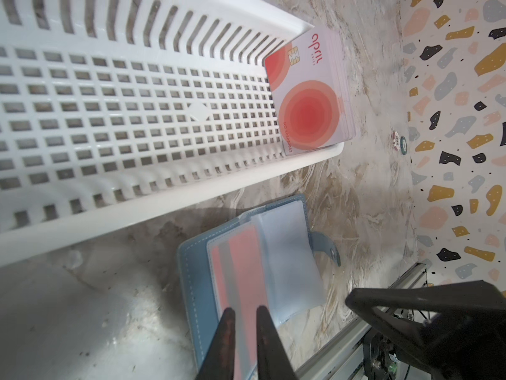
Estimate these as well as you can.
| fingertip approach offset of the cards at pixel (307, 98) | 5.5 inches |
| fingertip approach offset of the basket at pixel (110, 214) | 0.4 inches |
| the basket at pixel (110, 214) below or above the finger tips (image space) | Above |
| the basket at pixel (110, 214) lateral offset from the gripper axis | 2.0 inches to the left |
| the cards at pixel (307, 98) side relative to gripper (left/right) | Right |
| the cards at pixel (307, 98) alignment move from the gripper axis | 2.2 inches to the right, then 3.1 inches up |
